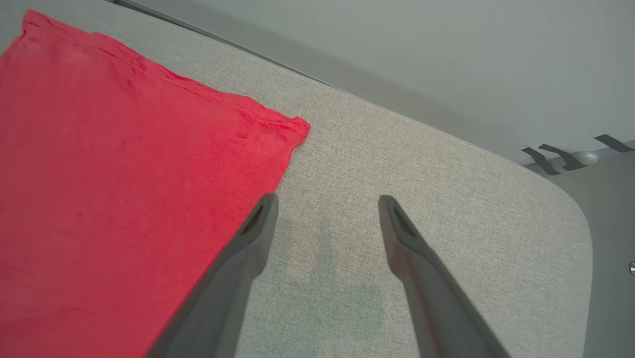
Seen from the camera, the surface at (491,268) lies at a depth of 10.1 inches.
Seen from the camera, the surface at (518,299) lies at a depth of 10.0 inches.
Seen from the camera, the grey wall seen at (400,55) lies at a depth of 16.4 inches.
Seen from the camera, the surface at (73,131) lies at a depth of 8.9 inches.
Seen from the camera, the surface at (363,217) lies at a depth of 9.7 inches.
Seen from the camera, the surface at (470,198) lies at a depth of 10.7 inches.
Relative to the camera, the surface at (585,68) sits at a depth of 12.2 inches.
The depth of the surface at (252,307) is 8.5 inches.
